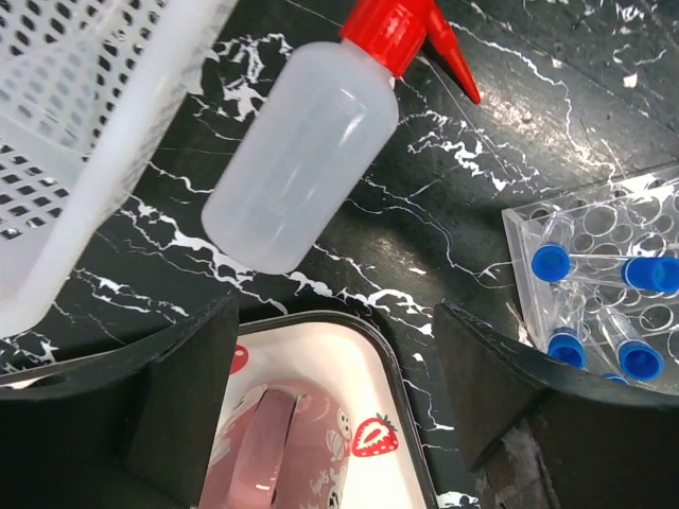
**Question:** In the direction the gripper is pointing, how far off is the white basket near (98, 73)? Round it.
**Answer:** 15 centimeters.

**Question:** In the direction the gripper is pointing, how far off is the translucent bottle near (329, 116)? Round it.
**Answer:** 8 centimeters.

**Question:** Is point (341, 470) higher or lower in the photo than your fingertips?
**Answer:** Lower.

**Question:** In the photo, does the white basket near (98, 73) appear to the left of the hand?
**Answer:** Yep.

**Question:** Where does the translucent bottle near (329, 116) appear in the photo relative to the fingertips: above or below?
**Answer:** Above.

